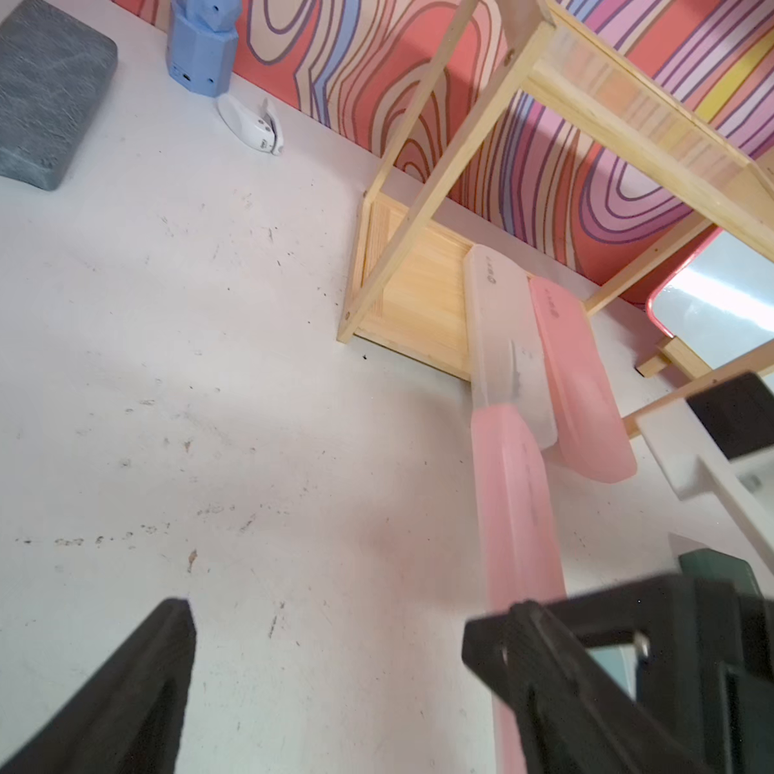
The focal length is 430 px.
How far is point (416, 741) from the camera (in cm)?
24.2
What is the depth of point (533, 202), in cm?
59.3
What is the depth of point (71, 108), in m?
0.320
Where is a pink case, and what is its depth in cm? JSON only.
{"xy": [595, 447], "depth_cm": 37.9}
